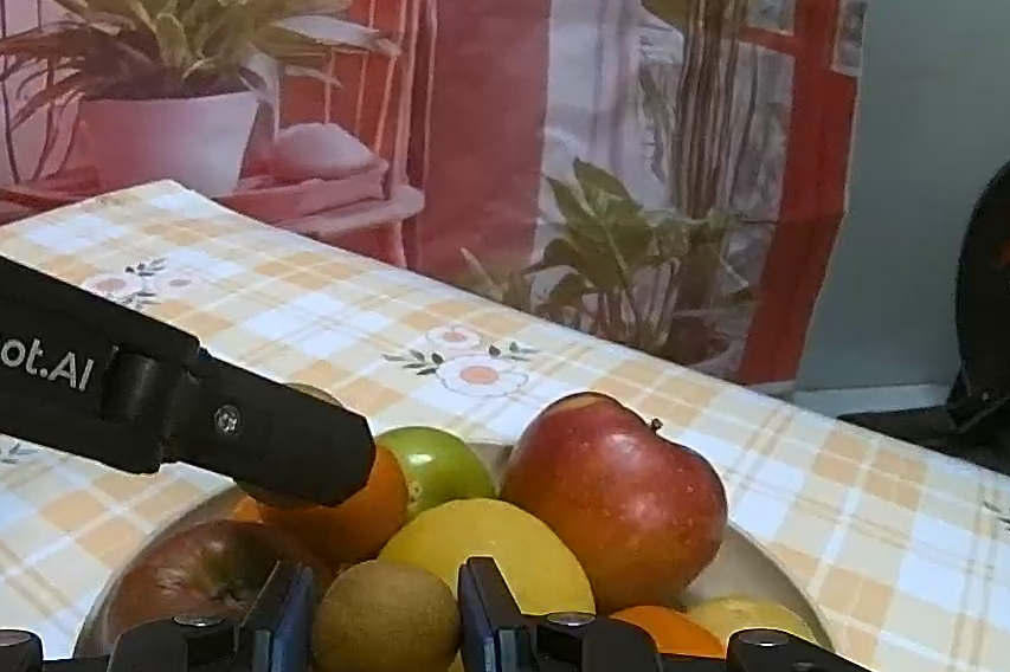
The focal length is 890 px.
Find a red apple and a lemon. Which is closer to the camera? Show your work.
Red apple: at (634, 504), depth ≈ 22.0 cm
Lemon: at (541, 573), depth ≈ 19.4 cm
Depths: 19.4 < 22.0
Answer: lemon
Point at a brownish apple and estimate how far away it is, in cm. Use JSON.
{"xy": [205, 568], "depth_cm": 18.4}
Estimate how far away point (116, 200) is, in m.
0.61
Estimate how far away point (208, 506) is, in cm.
25.3
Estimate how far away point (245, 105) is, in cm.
67.6
